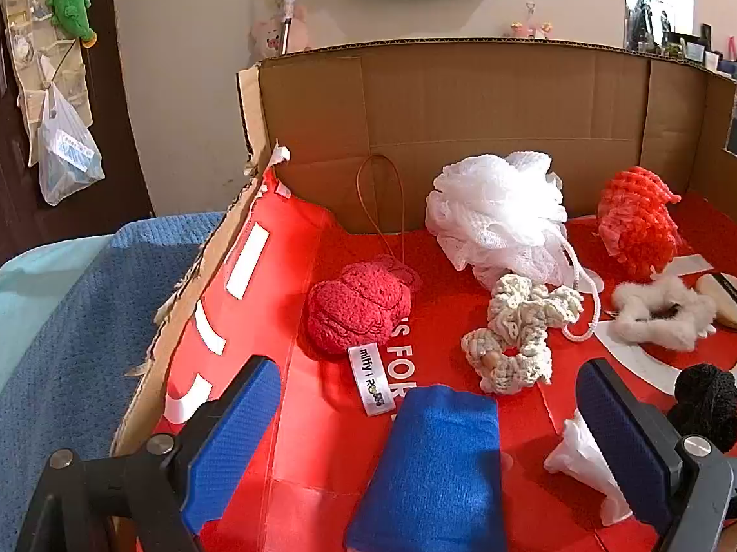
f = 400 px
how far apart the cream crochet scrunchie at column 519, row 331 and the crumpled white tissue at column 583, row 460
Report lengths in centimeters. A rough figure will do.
7
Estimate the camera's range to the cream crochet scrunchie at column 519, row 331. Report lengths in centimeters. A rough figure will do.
17
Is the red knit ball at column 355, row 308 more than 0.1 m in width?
Nope
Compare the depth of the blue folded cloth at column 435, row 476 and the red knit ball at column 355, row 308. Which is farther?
red knit ball
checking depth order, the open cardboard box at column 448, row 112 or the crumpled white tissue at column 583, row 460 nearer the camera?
crumpled white tissue
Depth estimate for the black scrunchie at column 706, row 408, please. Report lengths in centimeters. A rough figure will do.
12
